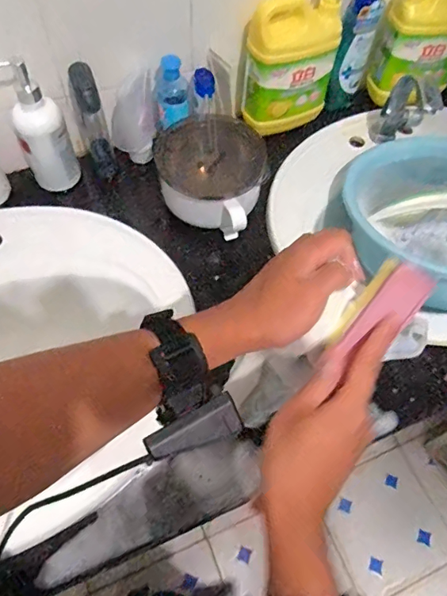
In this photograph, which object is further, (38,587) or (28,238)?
(28,238)

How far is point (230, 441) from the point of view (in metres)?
0.555

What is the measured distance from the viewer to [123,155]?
74.4cm

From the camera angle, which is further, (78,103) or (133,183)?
(133,183)

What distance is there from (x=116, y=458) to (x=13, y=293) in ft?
0.942

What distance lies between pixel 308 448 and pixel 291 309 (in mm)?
99

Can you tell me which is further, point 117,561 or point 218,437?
point 117,561

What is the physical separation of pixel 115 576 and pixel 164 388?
11.66 inches

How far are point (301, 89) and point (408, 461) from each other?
1.021 metres

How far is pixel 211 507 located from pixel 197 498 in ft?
0.061

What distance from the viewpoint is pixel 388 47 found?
75.0 centimetres

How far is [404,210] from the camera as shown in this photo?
0.677 metres

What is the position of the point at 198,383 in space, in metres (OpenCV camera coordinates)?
(-0.018, 0.061, 0.337)

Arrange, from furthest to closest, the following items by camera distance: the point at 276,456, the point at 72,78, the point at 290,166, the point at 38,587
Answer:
the point at 290,166
the point at 72,78
the point at 38,587
the point at 276,456

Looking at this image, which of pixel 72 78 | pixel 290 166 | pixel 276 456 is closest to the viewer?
pixel 276 456

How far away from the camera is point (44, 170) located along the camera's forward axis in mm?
686

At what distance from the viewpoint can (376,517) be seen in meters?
1.239

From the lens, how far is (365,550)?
3.953ft

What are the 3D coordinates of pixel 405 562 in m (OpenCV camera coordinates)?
(0.458, 0.664, 1.183)

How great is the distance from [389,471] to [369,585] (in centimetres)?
27.4

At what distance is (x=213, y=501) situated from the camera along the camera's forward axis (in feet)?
1.765

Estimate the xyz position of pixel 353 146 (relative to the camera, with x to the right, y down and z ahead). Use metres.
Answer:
(0.226, -0.263, 0.796)

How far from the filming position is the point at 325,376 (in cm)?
34.6
